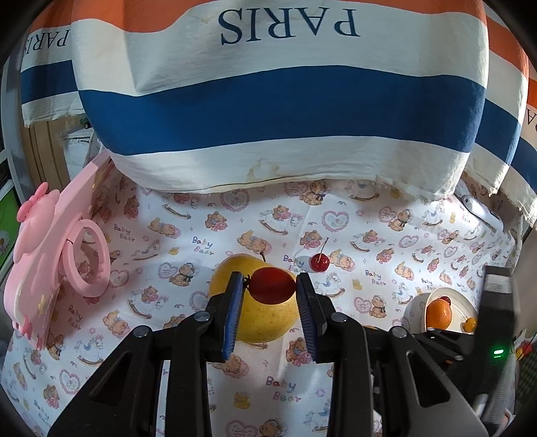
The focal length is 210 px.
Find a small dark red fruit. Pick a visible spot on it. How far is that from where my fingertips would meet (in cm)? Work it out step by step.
Where the fingertips would meet: at (266, 278), depth ≈ 13.1 cm
Small dark red fruit: at (271, 285), depth ≈ 11.5 cm
Forward = object depth - fingertip depth = 11.5 - 13.1 = -1.6 cm
Right of the fingertips ≈ 0.3 cm
Down from the fingertips ≈ 0.1 cm
Distance = √(forward² + right² + down²) = √((-1.6)² + 0.3² + 0.1²) = 1.6 cm
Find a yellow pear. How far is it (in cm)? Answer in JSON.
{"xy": [261, 323], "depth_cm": 14.3}
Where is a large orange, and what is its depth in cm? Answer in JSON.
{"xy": [433, 313], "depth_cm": 19.6}
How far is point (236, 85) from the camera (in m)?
0.145
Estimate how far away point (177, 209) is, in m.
0.256
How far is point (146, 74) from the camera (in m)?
0.127
